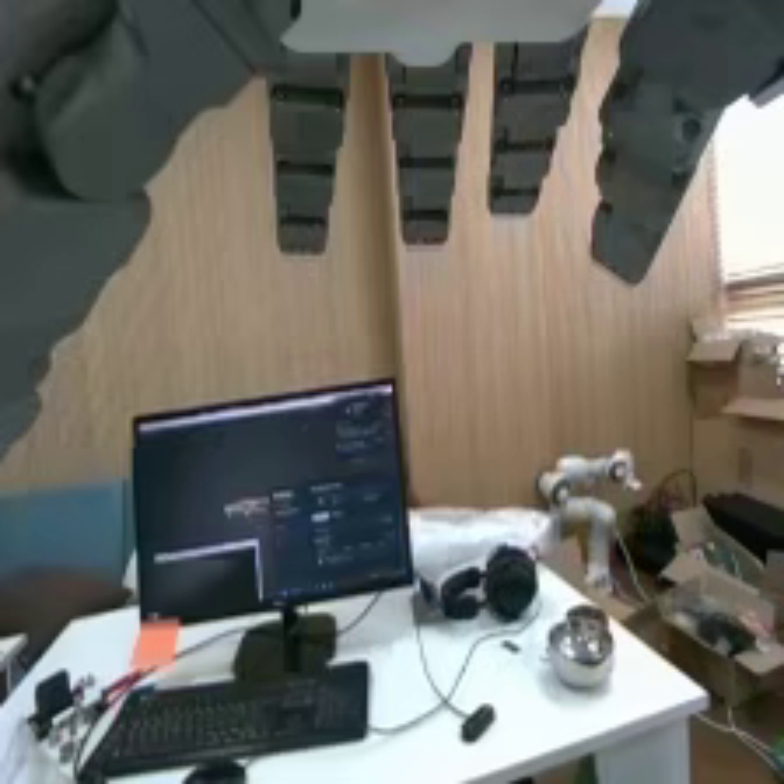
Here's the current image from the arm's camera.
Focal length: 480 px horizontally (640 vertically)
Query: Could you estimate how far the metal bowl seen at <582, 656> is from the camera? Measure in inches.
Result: 31.3
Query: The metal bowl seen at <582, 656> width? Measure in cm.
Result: 9.8
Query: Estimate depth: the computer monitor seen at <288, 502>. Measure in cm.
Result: 97.4
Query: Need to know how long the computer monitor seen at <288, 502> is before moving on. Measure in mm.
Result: 530
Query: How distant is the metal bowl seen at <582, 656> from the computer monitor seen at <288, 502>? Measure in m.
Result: 0.582
